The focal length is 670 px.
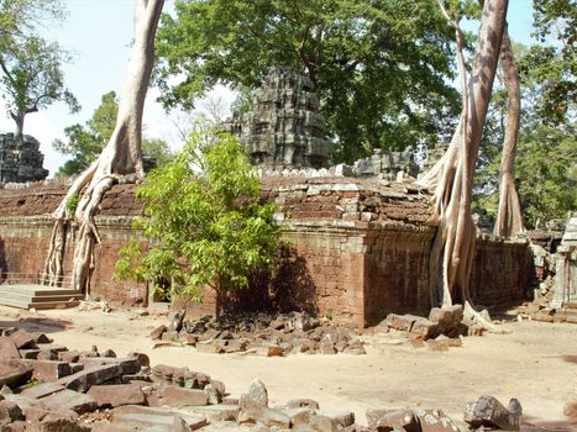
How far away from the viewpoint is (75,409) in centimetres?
594

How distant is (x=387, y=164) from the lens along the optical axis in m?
21.4

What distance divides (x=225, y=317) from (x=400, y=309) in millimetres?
3212

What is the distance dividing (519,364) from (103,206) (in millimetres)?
10544

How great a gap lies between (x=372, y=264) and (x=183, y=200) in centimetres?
342

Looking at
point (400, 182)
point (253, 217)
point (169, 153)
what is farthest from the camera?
point (169, 153)

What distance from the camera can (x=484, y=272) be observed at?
17661 mm

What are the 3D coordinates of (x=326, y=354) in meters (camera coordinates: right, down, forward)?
(0.57, 2.09, 10.10)

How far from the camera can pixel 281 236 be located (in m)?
12.3

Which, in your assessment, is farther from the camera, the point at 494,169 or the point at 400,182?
the point at 494,169

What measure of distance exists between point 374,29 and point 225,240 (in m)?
18.5

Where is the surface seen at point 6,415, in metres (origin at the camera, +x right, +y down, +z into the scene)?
(-2.29, 1.62, 5.43)

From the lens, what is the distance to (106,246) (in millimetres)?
15841

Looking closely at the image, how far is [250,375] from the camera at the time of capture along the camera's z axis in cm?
846

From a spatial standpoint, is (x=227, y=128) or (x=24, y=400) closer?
(x=24, y=400)

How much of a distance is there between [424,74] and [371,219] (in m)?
17.6

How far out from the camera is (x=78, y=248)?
53.0ft

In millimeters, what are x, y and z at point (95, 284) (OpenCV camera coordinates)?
(-4606, 1639, 15992)

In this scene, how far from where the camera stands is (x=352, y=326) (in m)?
11.4

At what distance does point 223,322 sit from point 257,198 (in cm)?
228

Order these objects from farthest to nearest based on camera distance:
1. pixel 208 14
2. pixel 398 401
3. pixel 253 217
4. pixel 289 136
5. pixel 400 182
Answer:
1. pixel 208 14
2. pixel 289 136
3. pixel 400 182
4. pixel 253 217
5. pixel 398 401

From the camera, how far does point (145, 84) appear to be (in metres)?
20.4

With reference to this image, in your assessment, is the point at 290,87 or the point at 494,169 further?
the point at 494,169
